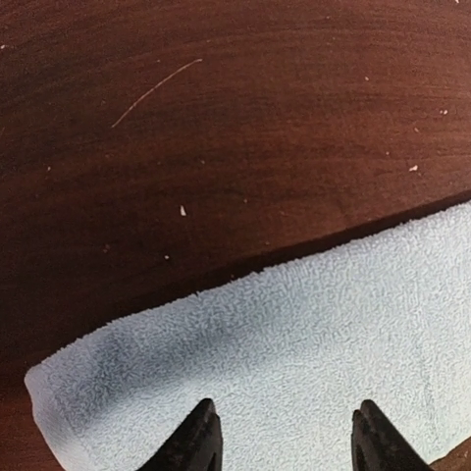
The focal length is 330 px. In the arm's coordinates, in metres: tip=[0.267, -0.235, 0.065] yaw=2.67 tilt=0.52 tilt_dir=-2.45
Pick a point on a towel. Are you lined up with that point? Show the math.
Towel: pixel (439, 318)
Where the gripper would land: (261, 367)
Gap right in the image ≈ 0.098 m
Gap up in the image ≈ 0.016 m
Image right, in the arm's axes = (cos(yaw), sin(yaw)) = (cos(2.67), sin(2.67)) = (-0.891, 0.454)
Image up, in the arm's axes = (-sin(yaw), cos(yaw)) = (-0.454, -0.891)
Move = gap right × image right + gap up × image up = 0.098 × (-0.891, 0.454) + 0.016 × (-0.454, -0.891) = (-0.095, 0.030) m
Goal = tip + move = (0.267, -0.235) + (-0.095, 0.030) = (0.172, -0.205) m
Length of the move = √((-0.095)² + 0.030²) = 0.100 m
Lined up (within 0.02 m)? 0.100 ≥ 0.02, so no
